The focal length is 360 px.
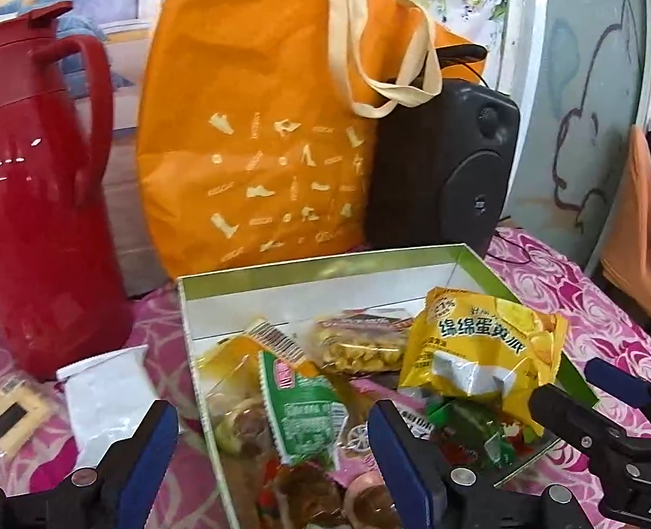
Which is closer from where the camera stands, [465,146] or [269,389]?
[269,389]

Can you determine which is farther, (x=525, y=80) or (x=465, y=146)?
(x=525, y=80)

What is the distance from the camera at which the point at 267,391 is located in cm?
15.3

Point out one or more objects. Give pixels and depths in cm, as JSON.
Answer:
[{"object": "white pouch", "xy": [103, 399], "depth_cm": 19.1}, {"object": "black speaker", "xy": [440, 167], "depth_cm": 31.4}, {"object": "red jug", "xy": [34, 207], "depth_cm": 18.6}, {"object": "small yellow-and-black packet", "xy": [7, 422], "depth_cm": 16.0}, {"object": "orange tote bag", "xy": [260, 138], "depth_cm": 28.5}, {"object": "green box", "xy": [318, 268], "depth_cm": 29.2}]

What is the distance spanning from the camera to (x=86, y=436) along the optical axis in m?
0.17

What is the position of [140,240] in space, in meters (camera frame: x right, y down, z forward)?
(-0.199, -0.031, 0.353)

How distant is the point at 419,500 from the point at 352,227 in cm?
36.6

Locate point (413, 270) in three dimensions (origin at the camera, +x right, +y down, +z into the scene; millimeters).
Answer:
(86, 5, 342)

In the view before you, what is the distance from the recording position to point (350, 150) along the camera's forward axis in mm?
356

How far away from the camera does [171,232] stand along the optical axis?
0.839 feet

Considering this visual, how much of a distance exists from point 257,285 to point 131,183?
0.580 ft

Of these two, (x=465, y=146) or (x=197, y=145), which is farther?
(x=465, y=146)

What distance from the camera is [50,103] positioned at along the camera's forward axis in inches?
6.86

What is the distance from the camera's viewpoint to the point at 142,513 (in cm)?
6.3

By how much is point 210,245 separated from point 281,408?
167 millimetres

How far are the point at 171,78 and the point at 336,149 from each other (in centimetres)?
18.3

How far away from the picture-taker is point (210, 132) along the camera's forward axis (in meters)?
0.25

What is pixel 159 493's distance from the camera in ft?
0.55
